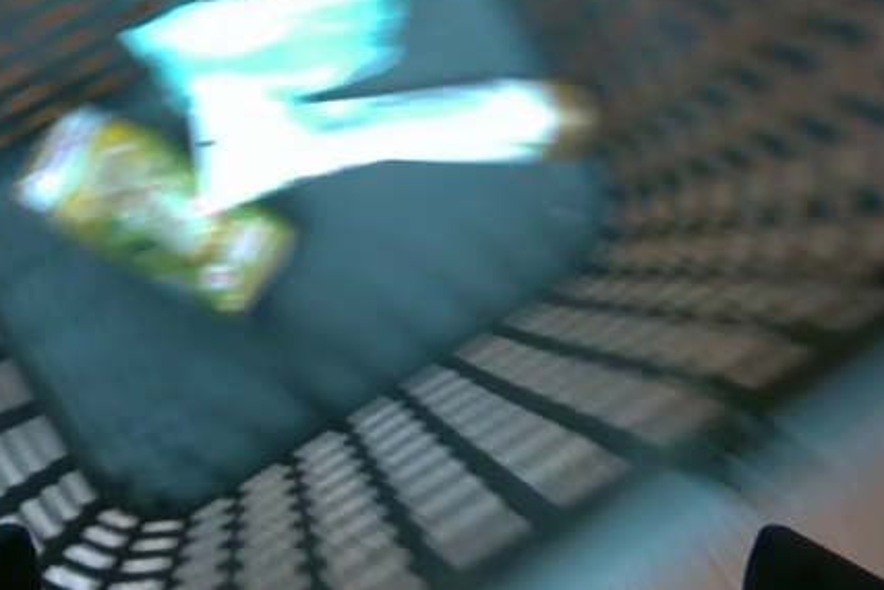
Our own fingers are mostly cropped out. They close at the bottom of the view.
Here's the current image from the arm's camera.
Tell the distance of the fingers tips to the green packet seen at x=108, y=181.
[1] 31.7 cm
[2] 18.9 cm
Answer:
[1]
